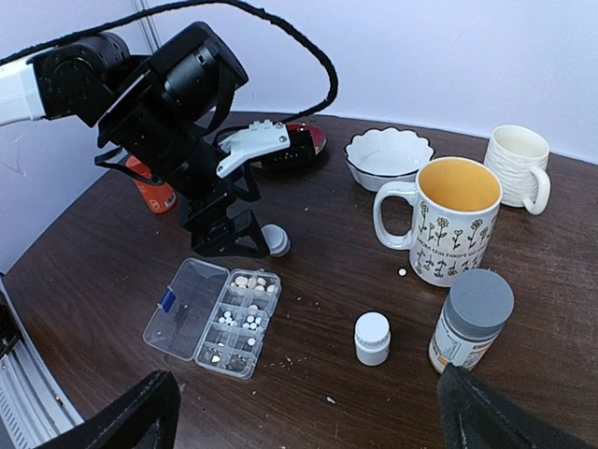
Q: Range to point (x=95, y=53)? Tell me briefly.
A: Looking through the camera, point (x=95, y=53) is about 17.8 centimeters away.
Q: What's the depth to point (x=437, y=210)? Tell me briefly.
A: Point (x=437, y=210) appears at a camera distance of 26.2 centimeters.
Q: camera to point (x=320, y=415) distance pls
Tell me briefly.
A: The camera sees point (x=320, y=415) at a depth of 25.9 centimeters.
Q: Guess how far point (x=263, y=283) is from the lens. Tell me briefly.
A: Along the camera's viewing axis, point (x=263, y=283) is 37.6 centimeters out.
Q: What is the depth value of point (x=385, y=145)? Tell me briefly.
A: Point (x=385, y=145) sits 51.4 centimeters from the camera.
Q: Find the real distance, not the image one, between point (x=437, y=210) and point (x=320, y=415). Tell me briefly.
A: Measured point to point, point (x=437, y=210) and point (x=320, y=415) are 21.6 centimeters apart.
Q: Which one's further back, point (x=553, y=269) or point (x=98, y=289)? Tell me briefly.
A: In this photo, of point (x=553, y=269) and point (x=98, y=289), the more distant one is point (x=98, y=289).
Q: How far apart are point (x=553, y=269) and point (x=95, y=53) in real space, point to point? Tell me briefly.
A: The distance from point (x=553, y=269) to point (x=95, y=53) is 51.9 centimeters.
